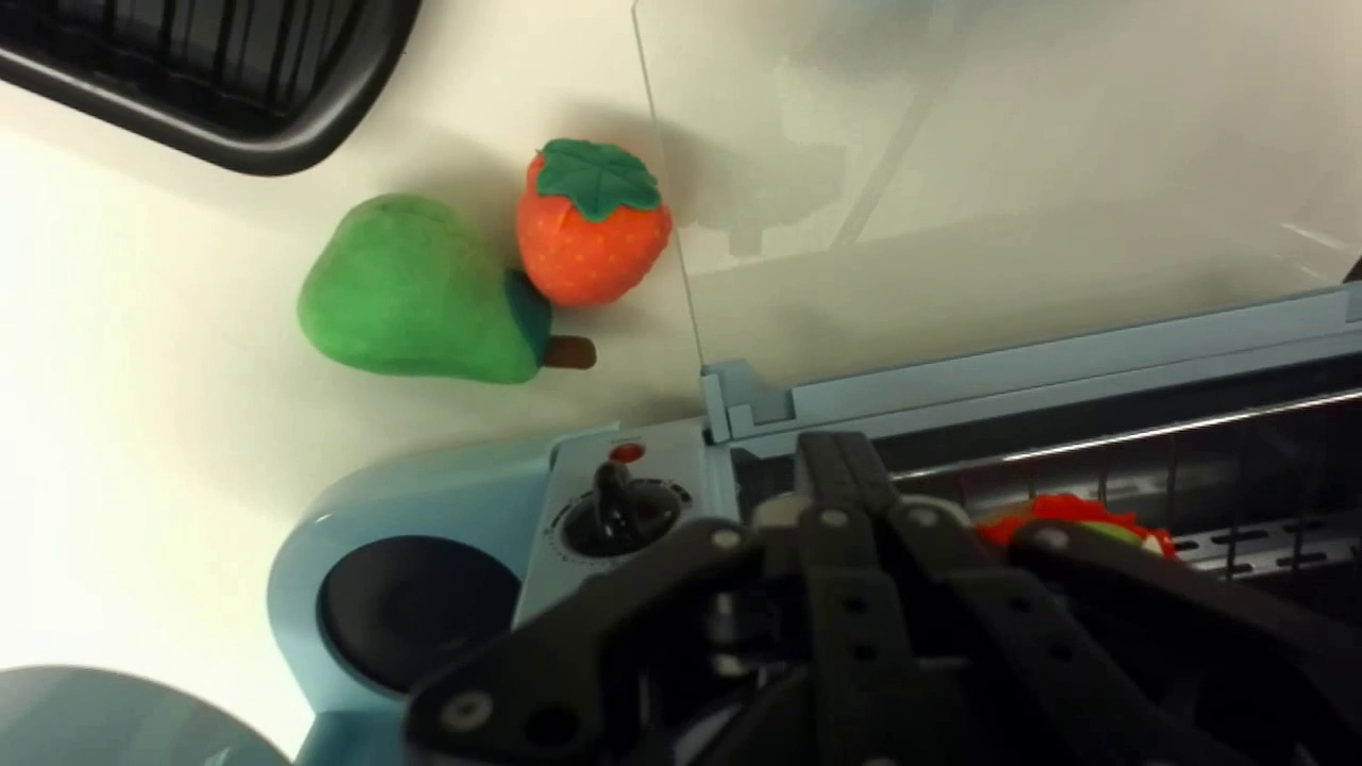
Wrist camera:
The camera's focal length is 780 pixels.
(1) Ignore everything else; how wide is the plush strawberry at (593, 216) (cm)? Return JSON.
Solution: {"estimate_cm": 5.0}
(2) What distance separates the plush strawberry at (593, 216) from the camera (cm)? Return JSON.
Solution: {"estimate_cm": 24.2}
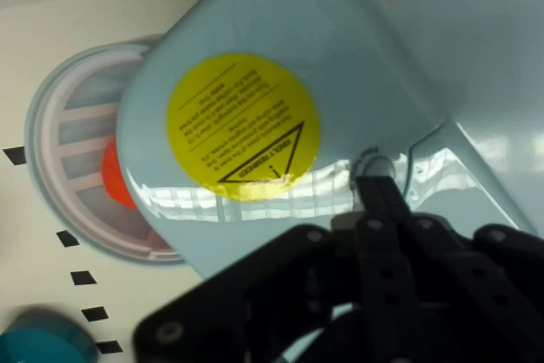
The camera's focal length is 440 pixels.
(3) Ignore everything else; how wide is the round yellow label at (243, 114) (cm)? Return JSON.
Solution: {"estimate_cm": 6.4}
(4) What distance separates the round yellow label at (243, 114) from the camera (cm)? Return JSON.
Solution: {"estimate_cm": 17.8}
